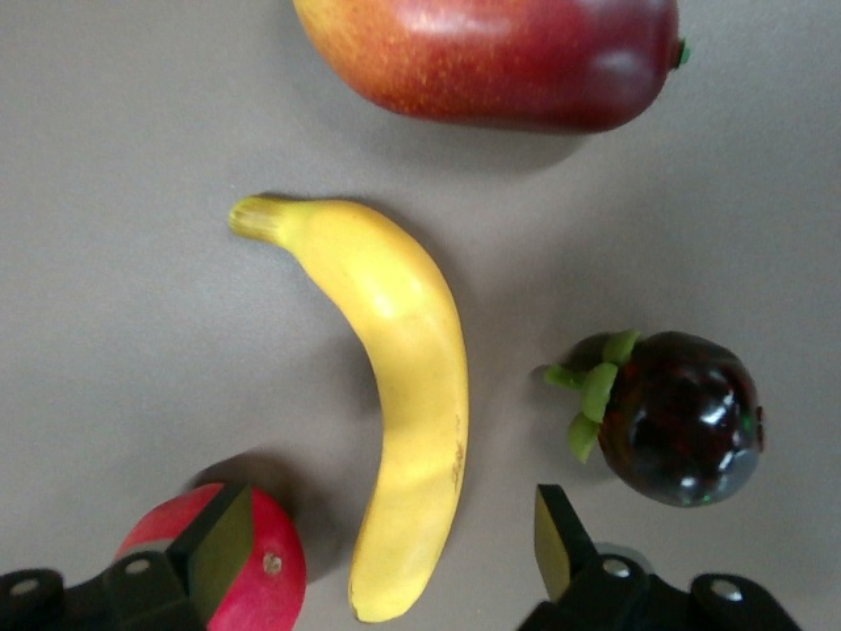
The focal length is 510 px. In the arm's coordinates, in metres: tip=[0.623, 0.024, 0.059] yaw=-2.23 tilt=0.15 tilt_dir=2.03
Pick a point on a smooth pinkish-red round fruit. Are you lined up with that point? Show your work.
Smooth pinkish-red round fruit: pixel (256, 579)
Where the gripper would land: (401, 470)
Error right in the image ≈ -0.054 m
Error up in the image ≈ -0.038 m
Image right, in the arm's axes = (cos(yaw), sin(yaw)) = (cos(-2.23), sin(-2.23)) = (-0.612, -0.790)
Image up, in the arm's axes = (-sin(yaw), cos(yaw)) = (0.790, -0.612)
Move = error right × image right + error up × image up = -0.054 × (-0.612, -0.790) + (-0.038) × (0.790, -0.612) = (0.003, 0.066) m
Target = tip + move = (0.623, 0.024) + (0.003, 0.066) = (0.626, 0.090) m
Length of the move = √(0.003² + 0.066²) = 0.066 m
Lined up (within 0.02 m)? 0.066 ≥ 0.02, so no
